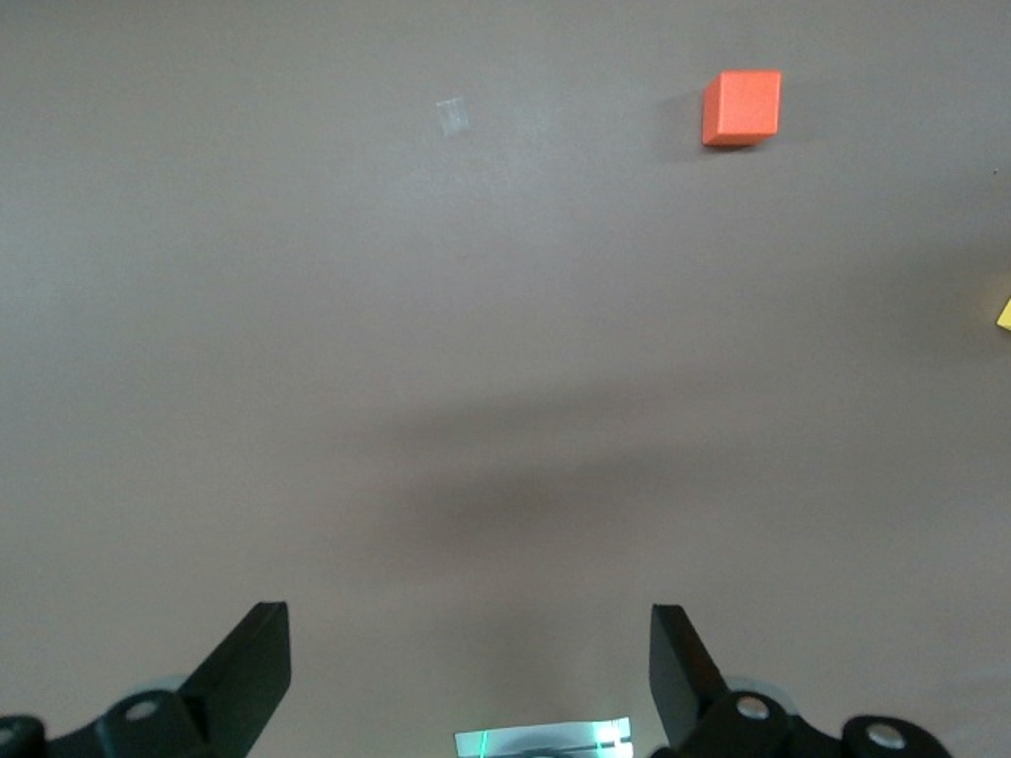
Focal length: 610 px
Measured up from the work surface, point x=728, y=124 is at 2.0 inches.
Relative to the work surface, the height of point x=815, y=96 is 0.0 inches.
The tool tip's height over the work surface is 17.1 inches.
